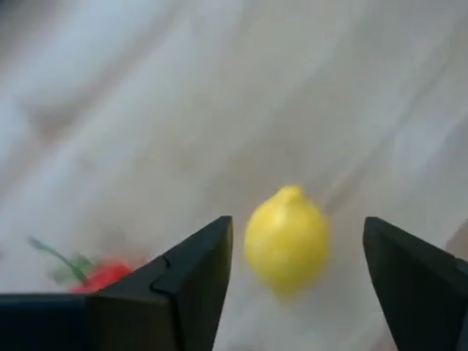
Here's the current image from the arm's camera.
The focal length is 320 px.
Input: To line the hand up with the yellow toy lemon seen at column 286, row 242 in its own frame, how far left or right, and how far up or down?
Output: left by 0.2 in, down by 1.0 in
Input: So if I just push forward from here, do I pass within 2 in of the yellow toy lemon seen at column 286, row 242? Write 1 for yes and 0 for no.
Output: 1
